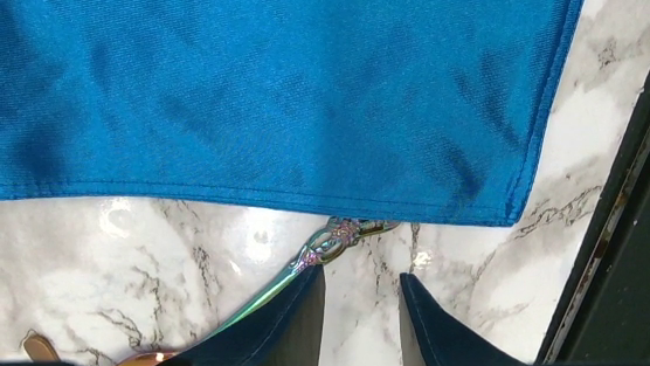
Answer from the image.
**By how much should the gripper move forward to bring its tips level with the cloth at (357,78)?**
0.072m

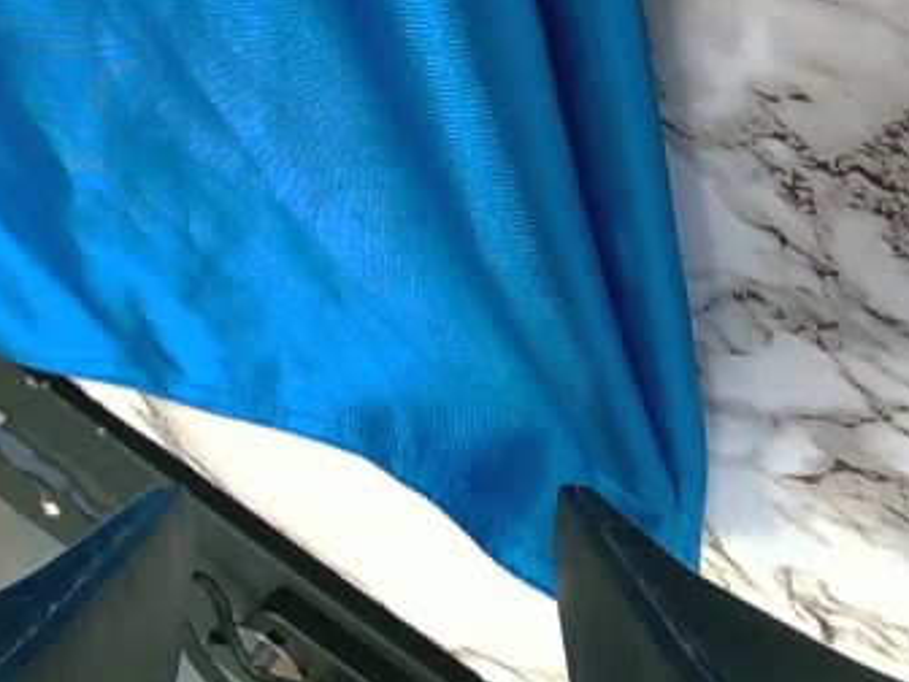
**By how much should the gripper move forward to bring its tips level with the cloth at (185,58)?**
0.059m

